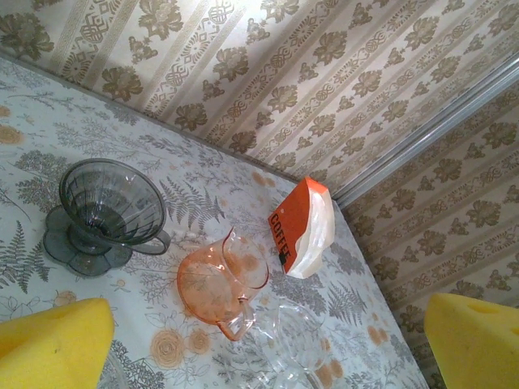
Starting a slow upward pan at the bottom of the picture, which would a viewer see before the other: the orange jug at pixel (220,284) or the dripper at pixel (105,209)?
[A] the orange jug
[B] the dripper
[A]
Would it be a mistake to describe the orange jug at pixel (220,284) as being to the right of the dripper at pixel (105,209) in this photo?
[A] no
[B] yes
[A]
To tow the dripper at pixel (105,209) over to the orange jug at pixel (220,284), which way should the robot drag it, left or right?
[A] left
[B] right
[B]
